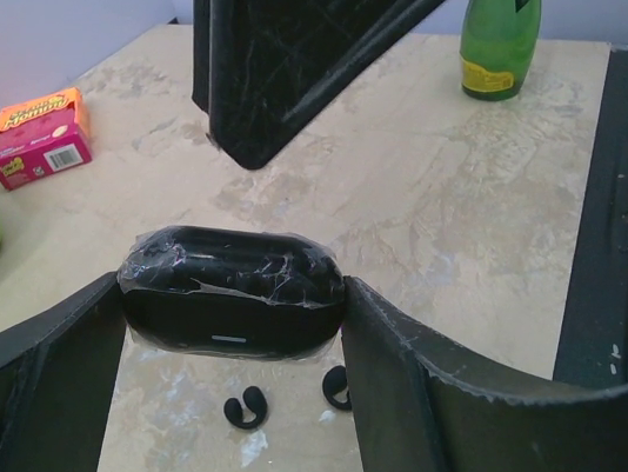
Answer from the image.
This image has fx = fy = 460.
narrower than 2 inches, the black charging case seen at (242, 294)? Yep
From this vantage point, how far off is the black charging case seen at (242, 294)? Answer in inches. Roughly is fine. 5 inches
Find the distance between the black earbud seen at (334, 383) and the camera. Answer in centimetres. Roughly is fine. 28 centimetres
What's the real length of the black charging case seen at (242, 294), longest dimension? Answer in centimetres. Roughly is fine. 6 centimetres
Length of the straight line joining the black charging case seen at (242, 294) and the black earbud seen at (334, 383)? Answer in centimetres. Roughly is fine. 18 centimetres
